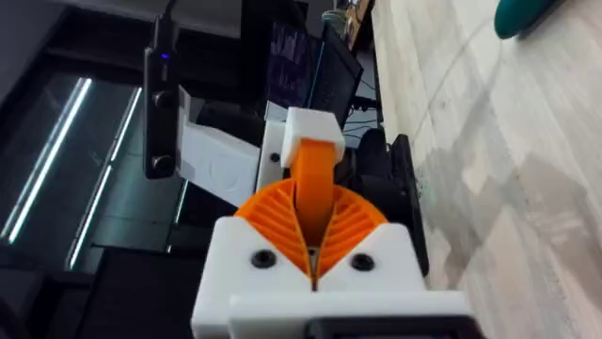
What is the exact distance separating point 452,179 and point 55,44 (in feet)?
11.634

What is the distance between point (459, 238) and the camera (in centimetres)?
32.4

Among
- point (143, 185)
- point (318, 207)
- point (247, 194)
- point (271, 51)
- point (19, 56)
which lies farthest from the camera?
point (143, 185)

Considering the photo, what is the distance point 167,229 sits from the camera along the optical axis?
3.330 meters

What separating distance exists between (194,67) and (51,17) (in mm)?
1216

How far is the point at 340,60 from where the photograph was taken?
0.991 metres

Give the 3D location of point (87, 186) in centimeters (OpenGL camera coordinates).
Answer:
(-189.3, -19.8, -299.5)

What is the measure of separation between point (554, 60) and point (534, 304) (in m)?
0.171

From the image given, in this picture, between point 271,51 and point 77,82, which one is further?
point 77,82

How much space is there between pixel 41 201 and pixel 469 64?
11.027ft

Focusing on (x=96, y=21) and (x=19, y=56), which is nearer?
(x=19, y=56)

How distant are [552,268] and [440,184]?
0.526 feet

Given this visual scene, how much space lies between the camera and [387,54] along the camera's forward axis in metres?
0.629

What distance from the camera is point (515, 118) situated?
0.275m

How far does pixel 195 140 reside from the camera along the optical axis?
318mm

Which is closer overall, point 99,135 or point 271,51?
point 271,51

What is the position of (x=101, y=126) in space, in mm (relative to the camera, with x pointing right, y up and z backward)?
(-1902, 350, -3203)

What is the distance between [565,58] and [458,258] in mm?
185

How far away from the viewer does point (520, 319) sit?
0.784ft

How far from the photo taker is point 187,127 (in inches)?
12.53

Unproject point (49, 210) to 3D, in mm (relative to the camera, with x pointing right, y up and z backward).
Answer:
(-2069, -374, -2778)

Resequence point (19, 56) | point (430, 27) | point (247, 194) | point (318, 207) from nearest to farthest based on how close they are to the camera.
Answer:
point (318, 207) < point (247, 194) < point (430, 27) < point (19, 56)

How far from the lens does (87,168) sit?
3039mm
